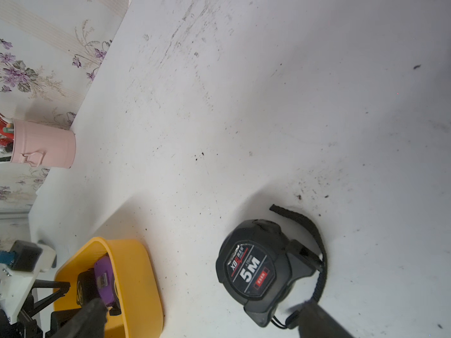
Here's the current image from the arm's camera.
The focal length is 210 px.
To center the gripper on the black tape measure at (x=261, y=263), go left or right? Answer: right
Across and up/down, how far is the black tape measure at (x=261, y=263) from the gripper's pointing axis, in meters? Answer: right: 0.049, down: 0.038
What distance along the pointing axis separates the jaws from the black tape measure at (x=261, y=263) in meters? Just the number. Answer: 0.067
